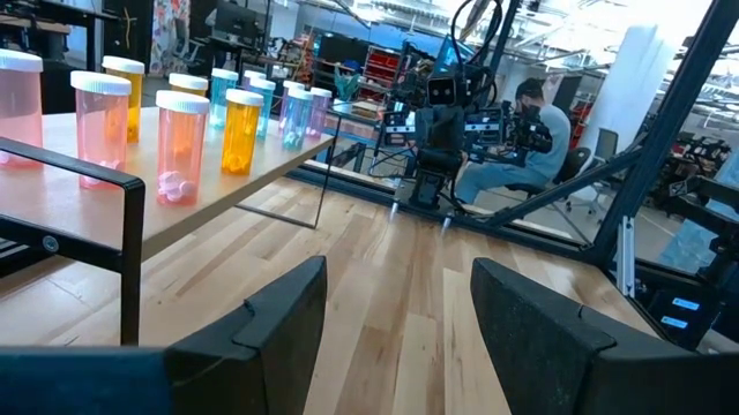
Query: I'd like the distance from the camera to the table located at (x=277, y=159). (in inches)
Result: 14.1 inches, roughly.
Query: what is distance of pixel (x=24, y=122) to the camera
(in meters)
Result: Around 0.210 meters.
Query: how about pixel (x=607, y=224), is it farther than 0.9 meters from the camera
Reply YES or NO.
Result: NO
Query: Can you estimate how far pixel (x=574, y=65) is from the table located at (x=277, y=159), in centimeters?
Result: It's about 434.6 centimeters.
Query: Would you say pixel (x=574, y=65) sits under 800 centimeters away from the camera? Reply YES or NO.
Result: YES
